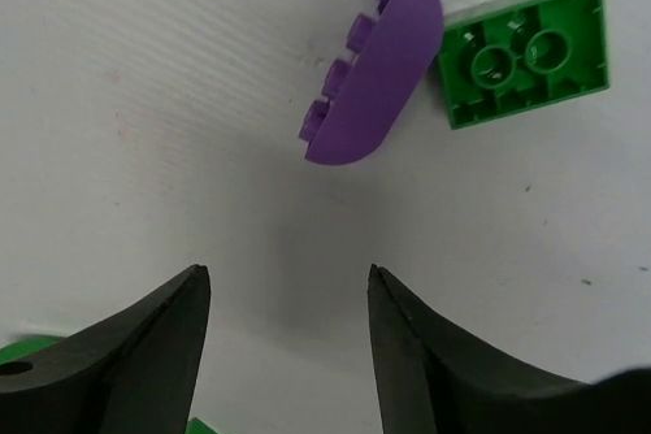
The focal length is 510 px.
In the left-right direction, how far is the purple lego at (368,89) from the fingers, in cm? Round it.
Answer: Right 2 centimeters
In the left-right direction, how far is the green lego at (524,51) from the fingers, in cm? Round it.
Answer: Right 7 centimeters
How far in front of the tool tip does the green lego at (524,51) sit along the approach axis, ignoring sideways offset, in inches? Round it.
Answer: About 2 inches
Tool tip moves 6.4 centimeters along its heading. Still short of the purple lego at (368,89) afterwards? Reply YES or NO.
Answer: NO
